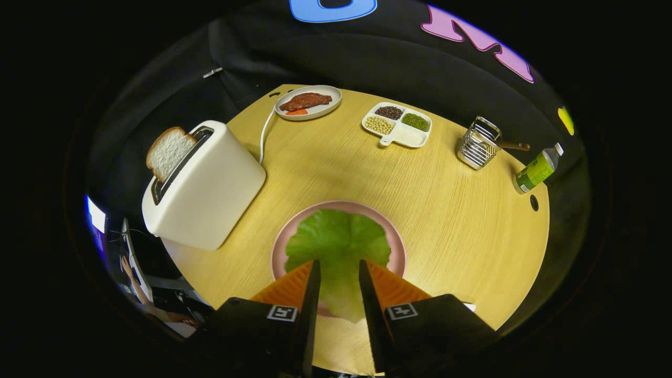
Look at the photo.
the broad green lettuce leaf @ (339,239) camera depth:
23.3 centimetres
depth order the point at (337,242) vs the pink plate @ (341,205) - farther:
The pink plate @ (341,205)
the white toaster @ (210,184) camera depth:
20.1 centimetres
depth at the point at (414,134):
34.7 centimetres
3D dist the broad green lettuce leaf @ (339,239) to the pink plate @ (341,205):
6.4 centimetres
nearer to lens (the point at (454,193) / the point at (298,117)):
The point at (454,193)
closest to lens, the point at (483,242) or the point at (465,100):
The point at (483,242)
